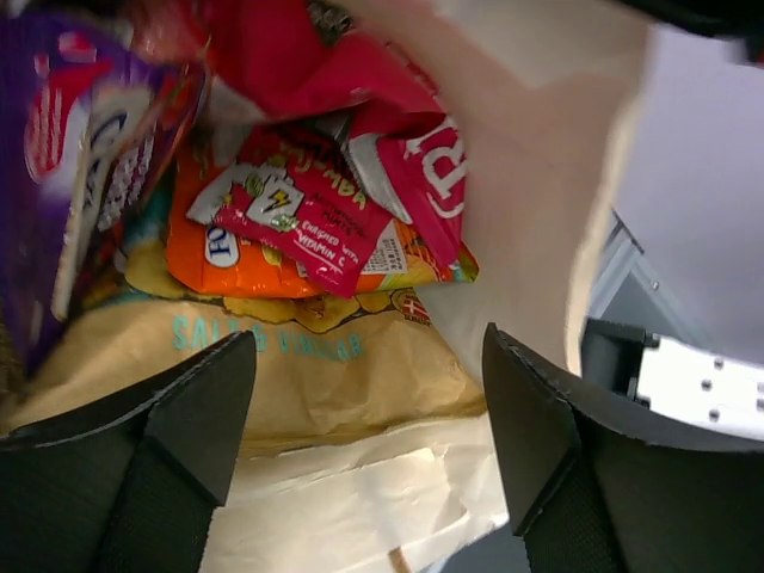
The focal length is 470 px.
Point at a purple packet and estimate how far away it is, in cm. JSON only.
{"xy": [93, 118], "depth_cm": 12.1}
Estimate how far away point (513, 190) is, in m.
0.209
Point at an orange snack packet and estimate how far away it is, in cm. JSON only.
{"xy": [219, 263], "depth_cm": 19.4}
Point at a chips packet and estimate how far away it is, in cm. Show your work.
Pixel: (290, 197)
Edges: (233, 164), (377, 240)
Size in the image = √((377 − 233)² + (240 − 164)²) = 163 px
Physical size ≈ 7.7 cm
Distance from the camera = focal length × physical size ÷ size in the image = 470 × 7.7 ÷ 163 = 22.2 cm
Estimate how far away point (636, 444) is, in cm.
6.4
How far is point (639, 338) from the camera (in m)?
0.313
